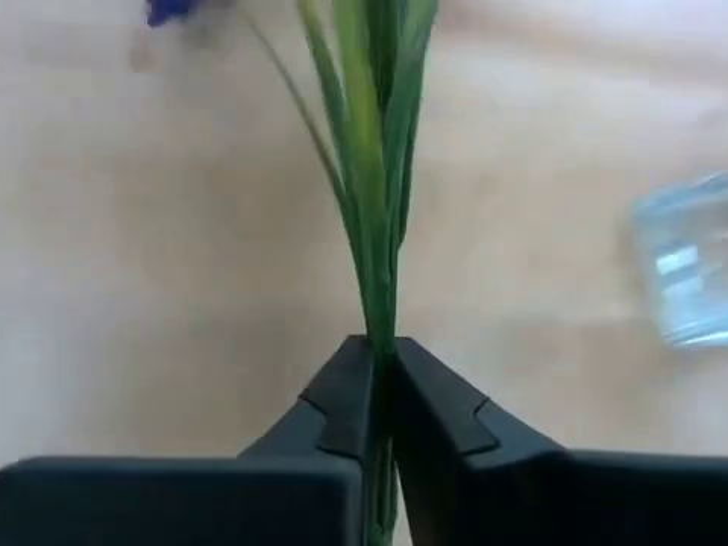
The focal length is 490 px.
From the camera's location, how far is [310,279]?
0.145 metres

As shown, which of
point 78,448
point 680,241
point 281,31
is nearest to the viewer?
point 78,448

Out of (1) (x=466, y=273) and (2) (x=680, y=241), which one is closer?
(1) (x=466, y=273)

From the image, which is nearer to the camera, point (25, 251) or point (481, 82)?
point (25, 251)

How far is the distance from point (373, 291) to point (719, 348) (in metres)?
0.148

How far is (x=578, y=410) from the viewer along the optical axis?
16.3cm

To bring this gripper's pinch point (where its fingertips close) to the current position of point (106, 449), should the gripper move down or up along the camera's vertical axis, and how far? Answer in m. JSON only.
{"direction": "down", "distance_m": 0.028}

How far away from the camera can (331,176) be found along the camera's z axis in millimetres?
142

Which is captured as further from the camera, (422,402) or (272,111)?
(272,111)

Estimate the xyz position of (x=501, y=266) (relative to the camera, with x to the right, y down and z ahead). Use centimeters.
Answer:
(4.4, -0.2, 16.0)

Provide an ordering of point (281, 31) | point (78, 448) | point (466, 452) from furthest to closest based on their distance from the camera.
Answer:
point (281, 31) → point (78, 448) → point (466, 452)

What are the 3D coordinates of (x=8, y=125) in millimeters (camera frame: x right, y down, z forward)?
(-97, -40, 128)

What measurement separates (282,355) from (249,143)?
63 millimetres

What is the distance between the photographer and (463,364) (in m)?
0.154

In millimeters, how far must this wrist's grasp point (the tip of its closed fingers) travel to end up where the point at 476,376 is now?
56

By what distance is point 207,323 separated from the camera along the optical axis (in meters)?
0.137

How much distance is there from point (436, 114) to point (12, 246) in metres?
0.129

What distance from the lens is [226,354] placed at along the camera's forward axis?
0.450 feet

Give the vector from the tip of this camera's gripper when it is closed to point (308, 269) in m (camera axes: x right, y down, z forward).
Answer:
(-0.021, -0.021, 0.035)

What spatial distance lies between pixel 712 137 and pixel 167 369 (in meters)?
0.203

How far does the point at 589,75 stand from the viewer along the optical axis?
173 mm

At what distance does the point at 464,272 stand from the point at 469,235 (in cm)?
1.2

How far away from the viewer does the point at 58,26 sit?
0.436 feet

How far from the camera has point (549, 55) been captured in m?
0.170

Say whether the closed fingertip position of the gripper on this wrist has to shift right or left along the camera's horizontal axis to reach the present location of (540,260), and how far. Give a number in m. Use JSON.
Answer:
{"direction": "right", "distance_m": 0.053}

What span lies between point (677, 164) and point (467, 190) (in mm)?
82

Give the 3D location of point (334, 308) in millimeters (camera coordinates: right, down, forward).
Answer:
(-9, 11, 146)
